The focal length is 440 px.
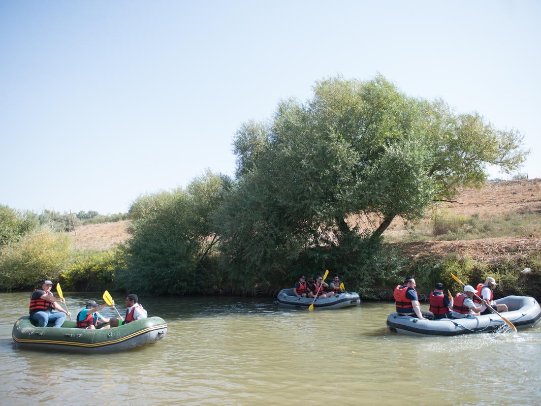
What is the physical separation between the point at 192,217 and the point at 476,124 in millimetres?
14083

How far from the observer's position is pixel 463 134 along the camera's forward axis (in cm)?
1973

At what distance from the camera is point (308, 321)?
46.7ft

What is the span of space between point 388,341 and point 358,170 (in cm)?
852

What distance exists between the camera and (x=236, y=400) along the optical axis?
7.01 meters

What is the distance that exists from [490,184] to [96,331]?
31.9 metres

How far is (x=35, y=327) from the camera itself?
10.9 meters

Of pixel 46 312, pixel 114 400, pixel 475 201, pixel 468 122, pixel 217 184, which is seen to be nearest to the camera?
pixel 114 400

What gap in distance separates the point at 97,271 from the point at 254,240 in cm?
1182

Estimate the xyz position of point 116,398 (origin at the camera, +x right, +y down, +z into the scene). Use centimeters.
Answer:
(-253, 320, 723)

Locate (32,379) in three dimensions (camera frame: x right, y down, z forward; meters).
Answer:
(-4.55, 3.38, 8.42)

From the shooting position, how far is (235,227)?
18450 mm

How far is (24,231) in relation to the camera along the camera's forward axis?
96.6ft

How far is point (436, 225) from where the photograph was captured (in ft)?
77.9

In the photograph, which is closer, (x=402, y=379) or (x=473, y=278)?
(x=402, y=379)

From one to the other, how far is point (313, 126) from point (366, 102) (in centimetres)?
247

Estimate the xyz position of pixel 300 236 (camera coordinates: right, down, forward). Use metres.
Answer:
(1.30, 1.41, 19.02)

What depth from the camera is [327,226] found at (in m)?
18.8

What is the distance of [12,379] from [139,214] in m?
19.8

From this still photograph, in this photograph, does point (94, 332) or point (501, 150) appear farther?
point (501, 150)

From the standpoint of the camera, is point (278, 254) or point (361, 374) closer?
point (361, 374)

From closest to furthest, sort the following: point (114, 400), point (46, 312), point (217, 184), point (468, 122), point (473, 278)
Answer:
point (114, 400) < point (46, 312) < point (473, 278) < point (468, 122) < point (217, 184)

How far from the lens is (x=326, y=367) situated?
28.8 feet
